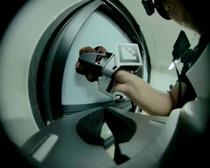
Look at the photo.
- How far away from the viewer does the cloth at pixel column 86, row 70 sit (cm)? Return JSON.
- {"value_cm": 17.1}
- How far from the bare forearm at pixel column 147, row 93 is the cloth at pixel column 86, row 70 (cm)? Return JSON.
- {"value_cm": 20.9}
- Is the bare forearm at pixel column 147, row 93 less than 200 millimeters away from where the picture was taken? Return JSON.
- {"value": true}
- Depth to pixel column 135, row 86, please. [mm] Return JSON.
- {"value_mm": 119}
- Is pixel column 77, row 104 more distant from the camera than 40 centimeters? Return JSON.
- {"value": false}
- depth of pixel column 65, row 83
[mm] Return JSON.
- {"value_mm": 179}
